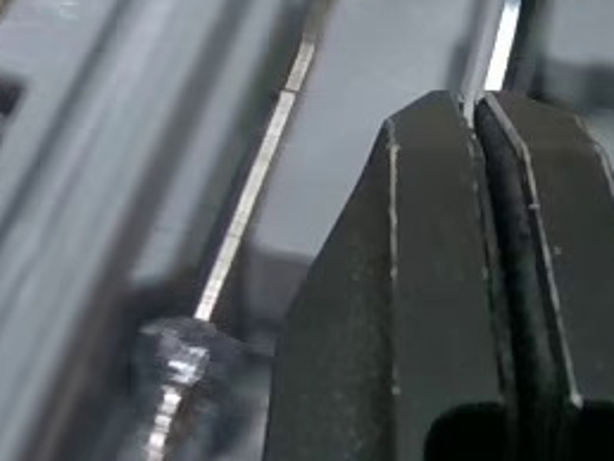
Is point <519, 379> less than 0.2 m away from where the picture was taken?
yes
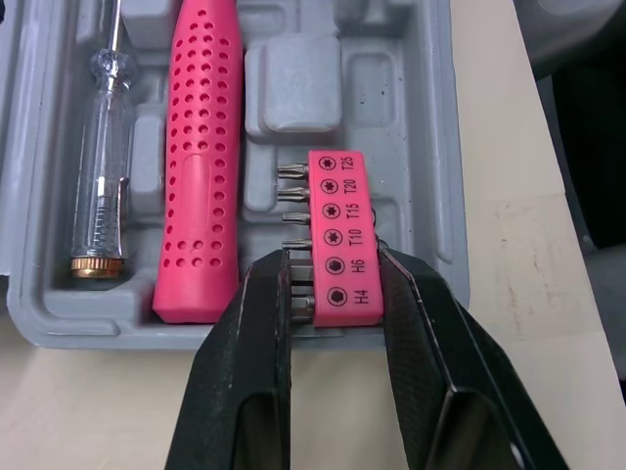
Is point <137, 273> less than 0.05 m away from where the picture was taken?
no
